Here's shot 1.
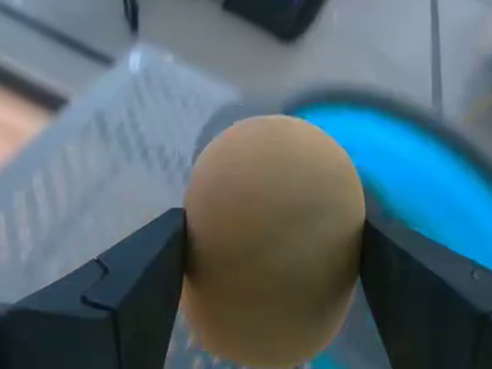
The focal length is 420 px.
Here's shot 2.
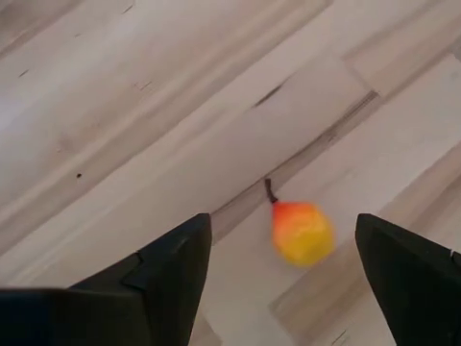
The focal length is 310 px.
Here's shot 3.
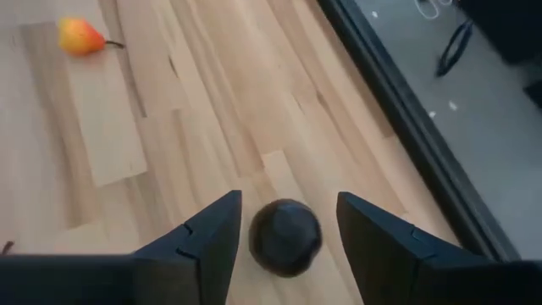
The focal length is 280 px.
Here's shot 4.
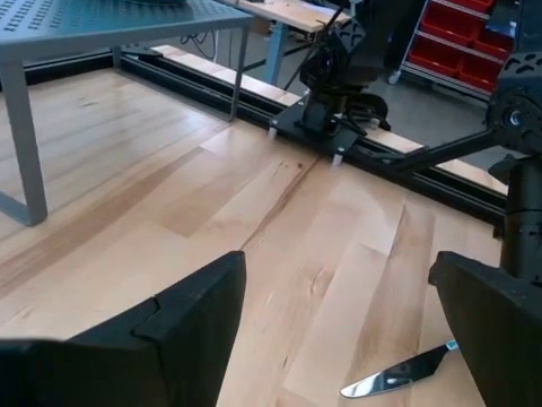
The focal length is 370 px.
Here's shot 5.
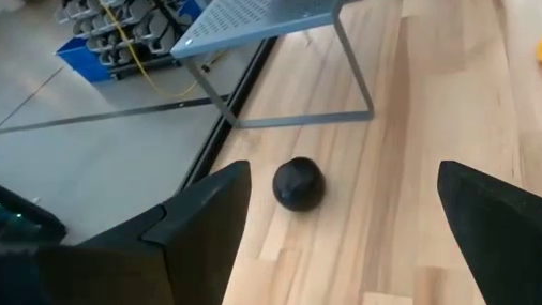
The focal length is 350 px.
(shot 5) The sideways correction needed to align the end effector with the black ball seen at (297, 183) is 30 millimeters to the left.
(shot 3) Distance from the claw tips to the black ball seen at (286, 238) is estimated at 91 millimeters.
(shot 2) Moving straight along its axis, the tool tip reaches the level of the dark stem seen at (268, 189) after 65 millimeters.
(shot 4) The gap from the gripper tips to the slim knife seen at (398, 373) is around 222 millimeters.
